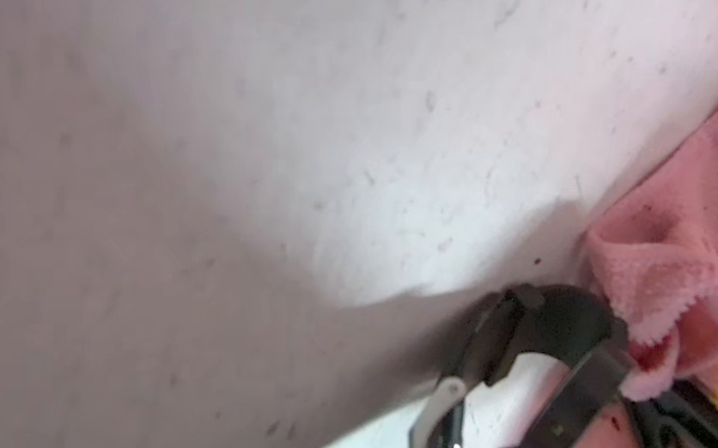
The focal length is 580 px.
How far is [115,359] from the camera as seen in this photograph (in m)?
0.065

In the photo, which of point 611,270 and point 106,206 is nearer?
point 106,206

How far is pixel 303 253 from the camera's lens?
0.245 feet

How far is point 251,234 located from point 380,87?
0.022m

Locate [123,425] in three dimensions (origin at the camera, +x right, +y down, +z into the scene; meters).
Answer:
(-0.027, 0.022, 0.070)

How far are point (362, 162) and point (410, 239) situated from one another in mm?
19

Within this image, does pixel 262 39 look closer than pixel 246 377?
Yes

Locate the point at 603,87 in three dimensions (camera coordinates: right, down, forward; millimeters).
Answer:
(46, -24, 102)

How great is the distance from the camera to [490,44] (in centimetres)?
7.6

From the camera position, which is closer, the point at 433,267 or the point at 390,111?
the point at 390,111

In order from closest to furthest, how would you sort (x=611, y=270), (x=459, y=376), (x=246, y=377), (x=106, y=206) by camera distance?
(x=106, y=206) → (x=246, y=377) → (x=459, y=376) → (x=611, y=270)

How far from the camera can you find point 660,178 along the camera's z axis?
0.147 metres

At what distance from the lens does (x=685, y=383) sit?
5.96 inches

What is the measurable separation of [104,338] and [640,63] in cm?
10.2

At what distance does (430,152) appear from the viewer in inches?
3.13

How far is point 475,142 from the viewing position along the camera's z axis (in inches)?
3.36

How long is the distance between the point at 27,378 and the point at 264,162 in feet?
0.097

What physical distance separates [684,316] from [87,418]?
0.135 metres

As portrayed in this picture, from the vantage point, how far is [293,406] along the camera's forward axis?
0.090 m

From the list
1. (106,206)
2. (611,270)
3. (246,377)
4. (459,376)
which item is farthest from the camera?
(611,270)

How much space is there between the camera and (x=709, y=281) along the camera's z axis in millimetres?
133

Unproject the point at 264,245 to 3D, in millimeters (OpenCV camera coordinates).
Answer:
(-11, 2, 69)

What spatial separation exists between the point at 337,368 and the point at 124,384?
35 millimetres
